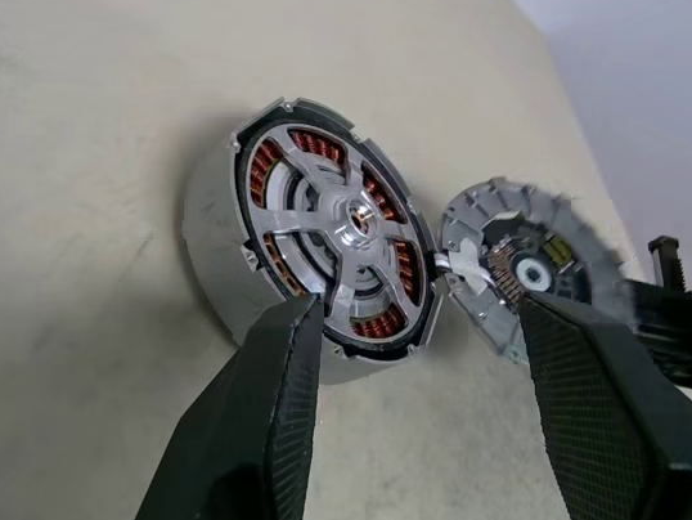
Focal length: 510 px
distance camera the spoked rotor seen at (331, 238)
15.3 centimeters or so.
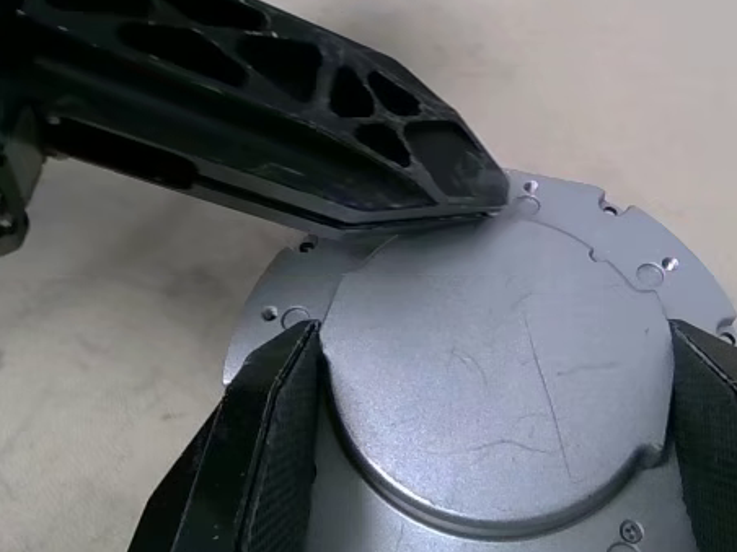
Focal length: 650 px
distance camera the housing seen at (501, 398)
9.5 centimeters or so.
